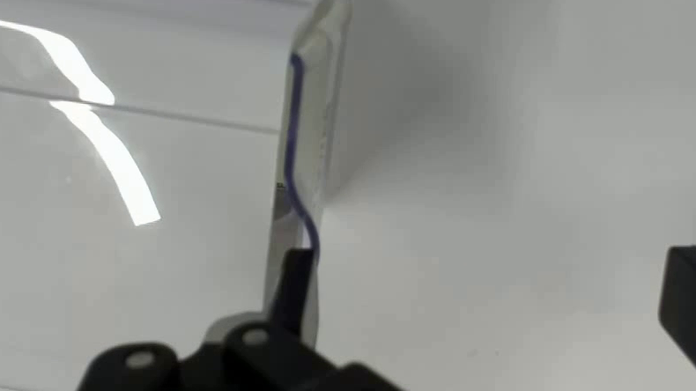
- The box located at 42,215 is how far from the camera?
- Maybe 150 millimetres.
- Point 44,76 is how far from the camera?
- Maybe 134 millimetres.
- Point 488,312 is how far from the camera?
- Maybe 315 millimetres.
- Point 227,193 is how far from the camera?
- Maybe 142 millimetres.
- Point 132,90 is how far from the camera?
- Maybe 134 millimetres.
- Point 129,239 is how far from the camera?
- Maybe 151 millimetres.
